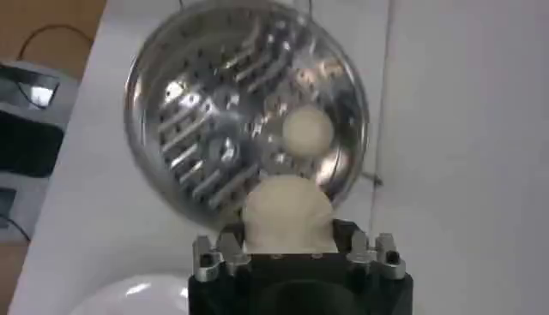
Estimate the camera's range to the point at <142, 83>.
Approximately 332 mm
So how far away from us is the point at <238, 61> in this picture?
Approximately 409 mm
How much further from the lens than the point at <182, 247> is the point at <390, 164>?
Approximately 119 mm
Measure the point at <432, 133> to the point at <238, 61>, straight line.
Approximately 486 mm
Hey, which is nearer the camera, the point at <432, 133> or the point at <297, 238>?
The point at <297, 238>
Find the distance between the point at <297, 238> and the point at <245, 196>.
Approximately 207 mm
